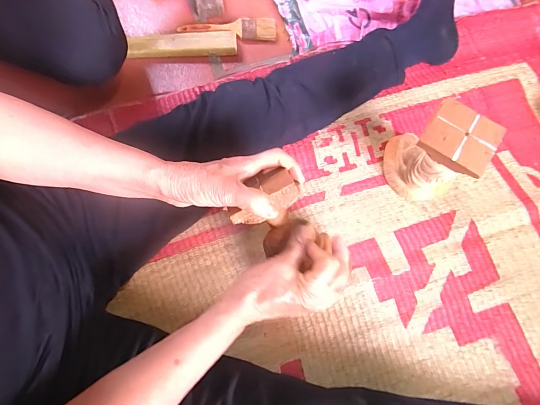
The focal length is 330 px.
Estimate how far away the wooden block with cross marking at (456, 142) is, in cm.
38.3
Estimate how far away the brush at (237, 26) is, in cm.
61.9
